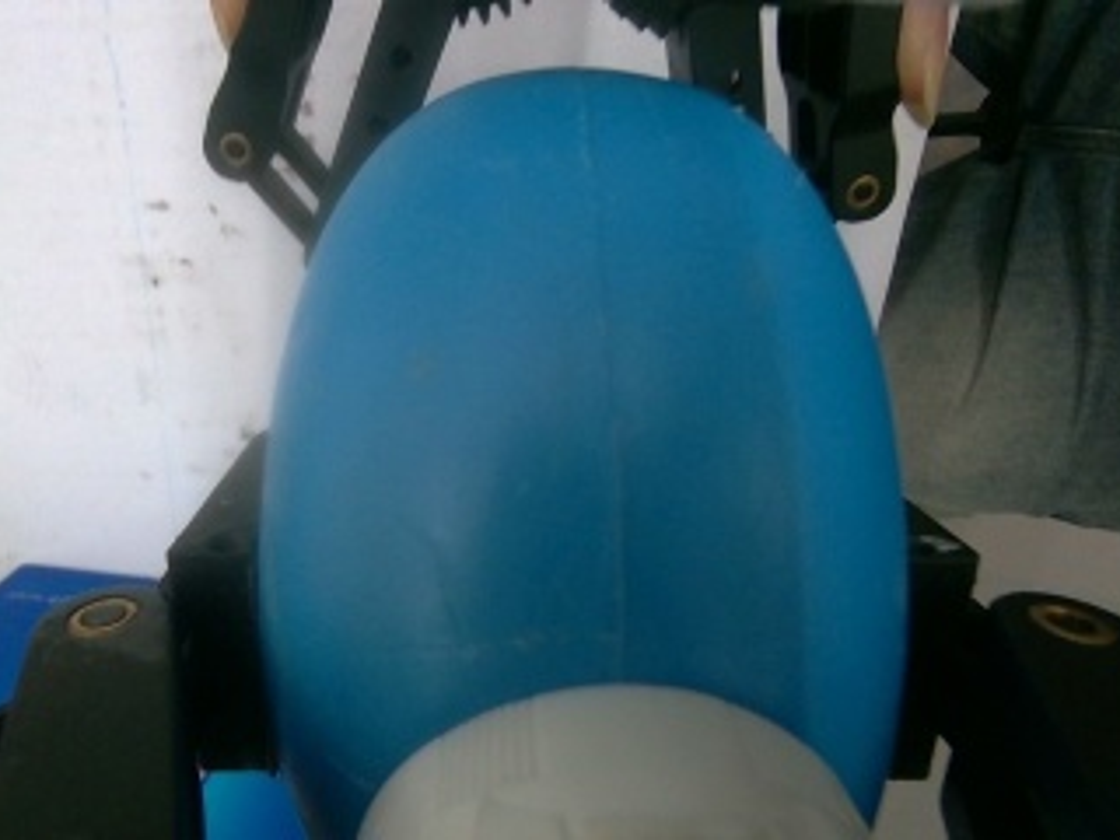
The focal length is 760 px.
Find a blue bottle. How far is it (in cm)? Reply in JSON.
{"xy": [582, 435], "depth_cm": 6.6}
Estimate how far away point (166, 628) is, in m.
0.072
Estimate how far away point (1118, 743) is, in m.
0.057
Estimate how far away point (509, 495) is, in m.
0.066
